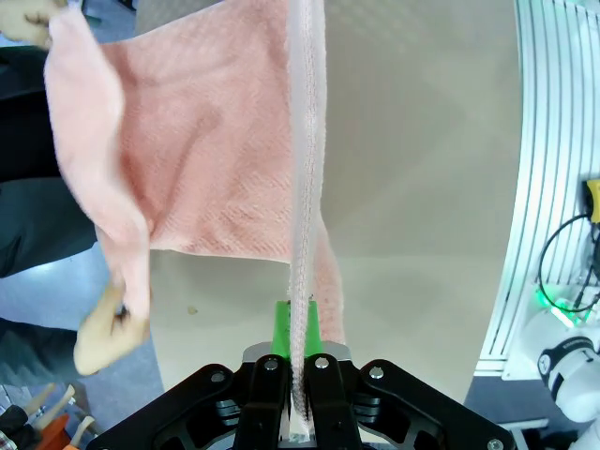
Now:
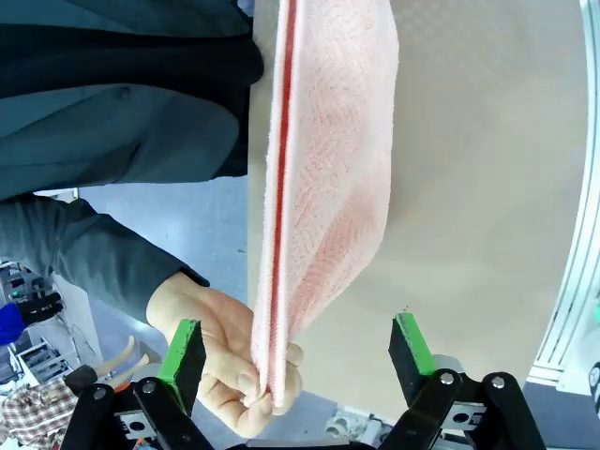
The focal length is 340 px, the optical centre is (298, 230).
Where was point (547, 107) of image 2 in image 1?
[474, 87]
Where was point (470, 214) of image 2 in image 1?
[390, 213]
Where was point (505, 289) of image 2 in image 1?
[438, 290]
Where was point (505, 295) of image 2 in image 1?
[439, 297]
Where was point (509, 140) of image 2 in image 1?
[431, 126]
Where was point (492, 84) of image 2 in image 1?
[409, 65]
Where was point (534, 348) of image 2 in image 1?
[480, 345]
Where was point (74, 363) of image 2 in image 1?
[5, 402]
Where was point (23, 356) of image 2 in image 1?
out of view
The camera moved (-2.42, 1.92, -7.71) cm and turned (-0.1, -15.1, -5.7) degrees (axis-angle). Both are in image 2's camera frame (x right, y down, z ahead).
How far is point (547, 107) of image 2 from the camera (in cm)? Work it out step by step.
In image 1: (474, 87)
Lens distortion: too large to triangulate
Estimated depth ≈ 38.7 cm
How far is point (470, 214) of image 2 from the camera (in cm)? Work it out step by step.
In image 1: (390, 213)
Lens distortion: too large to triangulate
Estimated depth ≈ 48.4 cm
